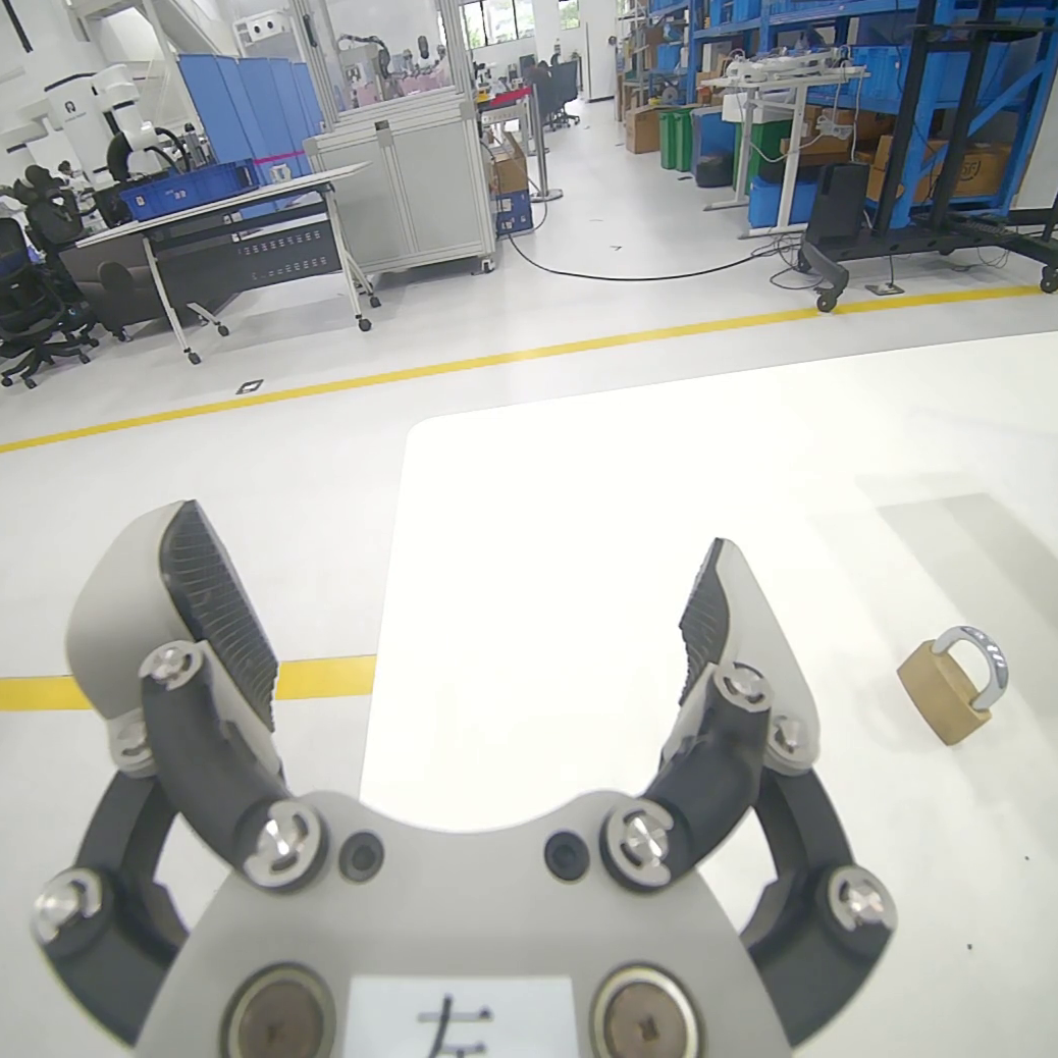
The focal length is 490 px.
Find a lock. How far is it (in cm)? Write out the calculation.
Position in the image: (941, 693)
Endpoints: (918, 709), (1000, 649)
Apparent size = sqrt((1000 - 918)^2 + (709 - 649)^2) = 102 px
Real size ≈ 5.1 cm
Distance from the camera = focal length * real size / apparent size = 490 * 5.1 / 102 = 24.5 cm
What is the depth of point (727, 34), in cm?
356.8
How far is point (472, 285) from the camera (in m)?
2.895
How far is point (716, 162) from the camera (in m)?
3.473
